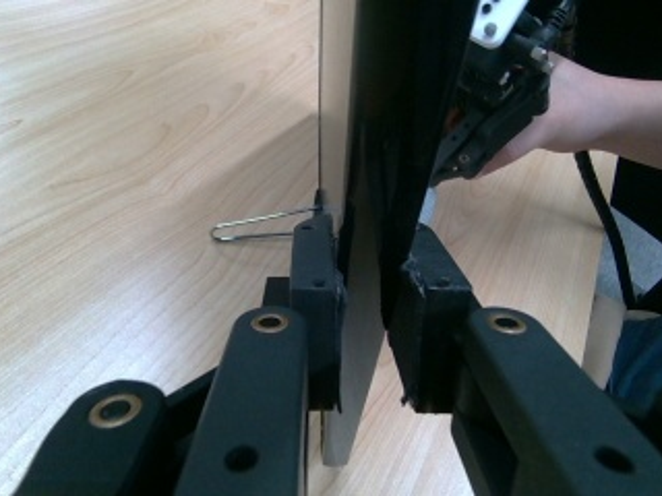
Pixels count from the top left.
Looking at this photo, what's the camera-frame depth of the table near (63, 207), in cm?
Depth: 26.4cm.
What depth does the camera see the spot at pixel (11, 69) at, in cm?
It's 31.3cm away.
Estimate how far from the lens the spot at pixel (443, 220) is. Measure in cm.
About 38.0cm from the camera.
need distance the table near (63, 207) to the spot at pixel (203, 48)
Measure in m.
approx 0.217m
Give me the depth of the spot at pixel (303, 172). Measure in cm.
The camera is 35.5cm from the spot at pixel (303, 172).
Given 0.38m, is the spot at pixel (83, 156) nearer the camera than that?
Yep
